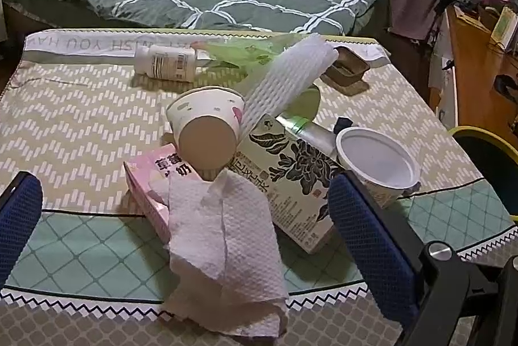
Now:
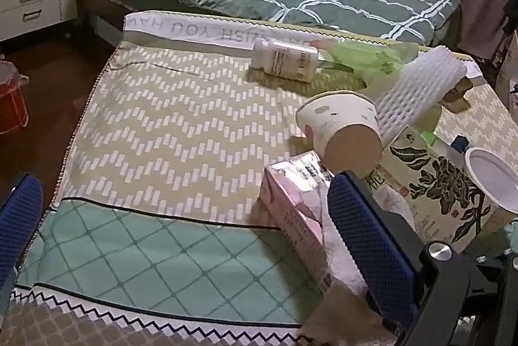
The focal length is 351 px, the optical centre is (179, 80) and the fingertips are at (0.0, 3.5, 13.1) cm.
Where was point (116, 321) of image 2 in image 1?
[4, 298]
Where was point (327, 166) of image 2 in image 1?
[181, 157]
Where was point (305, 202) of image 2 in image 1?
[155, 189]
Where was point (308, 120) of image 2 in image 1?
[171, 117]
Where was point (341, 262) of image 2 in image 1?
[183, 239]
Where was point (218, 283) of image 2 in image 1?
[87, 264]
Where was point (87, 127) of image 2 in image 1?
out of view
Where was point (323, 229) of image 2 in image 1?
[170, 212]
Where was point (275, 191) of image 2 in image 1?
[134, 183]
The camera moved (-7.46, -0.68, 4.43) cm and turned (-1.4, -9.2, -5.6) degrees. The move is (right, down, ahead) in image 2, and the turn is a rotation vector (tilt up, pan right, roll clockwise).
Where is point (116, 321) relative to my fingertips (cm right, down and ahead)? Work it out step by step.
In image 1: (4, 298)
Lens distortion: too large to triangulate
Estimated depth ≈ 19.0 cm
Right of the camera ≈ -4.1 cm
Down from the camera ≈ 15.9 cm
From the fingertips = (right, down, depth) − fingertips = (-4.1, 15.9, 19.0) − (0.0, 3.5, 13.1) = (-4.1, 12.4, 5.9) cm
Would the fingertips close on that exact spot? no
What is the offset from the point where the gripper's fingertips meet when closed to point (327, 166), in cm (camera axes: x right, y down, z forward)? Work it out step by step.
In image 1: (181, 157)
Lens distortion: too large to triangulate
Estimated depth ≈ 26.7 cm
Right of the camera ≈ 12.3 cm
Down from the camera ≈ 7.1 cm
From the fingertips = (right, down, depth) − fingertips = (12.3, 7.1, 26.7) − (0.0, 3.5, 13.1) = (12.3, 3.6, 13.6) cm
Would the fingertips close on that exact spot? no
